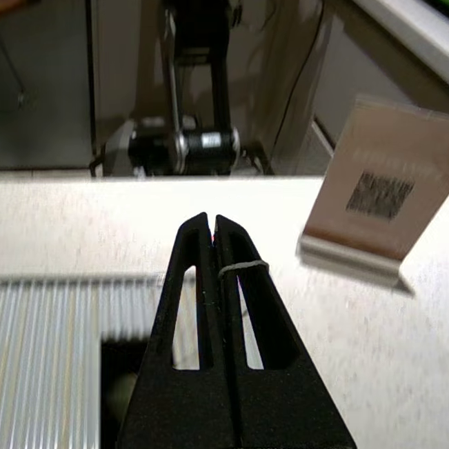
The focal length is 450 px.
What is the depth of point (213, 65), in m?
1.235
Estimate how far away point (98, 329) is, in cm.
19.5
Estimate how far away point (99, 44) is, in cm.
151.1
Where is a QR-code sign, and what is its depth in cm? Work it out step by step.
Pixel: (382, 192)
Endpoints: (354, 190), (403, 201)
Size in the image = sqrt((403 - 354)^2 + (201 - 190)^2) = 50 px
True size: about 4.3 cm
Distance = focal length * true size / size in the image = 450 * 4.3 / 50 = 38.7 cm
